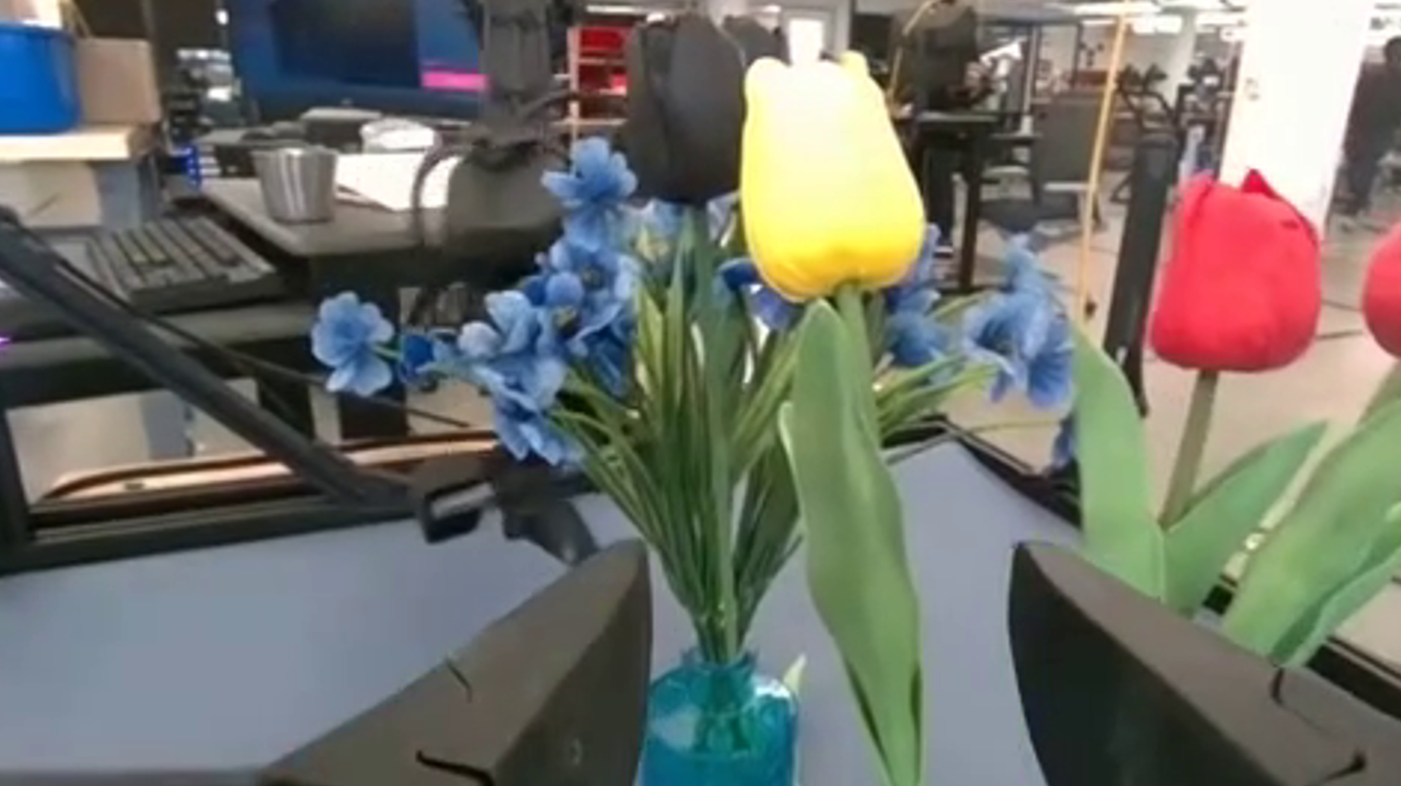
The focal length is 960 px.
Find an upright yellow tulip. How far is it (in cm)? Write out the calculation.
Pixel: (829, 167)
Opposite edges: (739, 188), (906, 159)
Apparent span = sqrt((906 - 739)**2 + (188 - 159)**2) = 169 px
Real span ~ 3.4 cm
Distance = focal length * real span / apparent span = 960 * 3.4 / 169 = 19.3 cm
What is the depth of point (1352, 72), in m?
4.041
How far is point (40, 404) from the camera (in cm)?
87.8
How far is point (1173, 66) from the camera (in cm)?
455.8
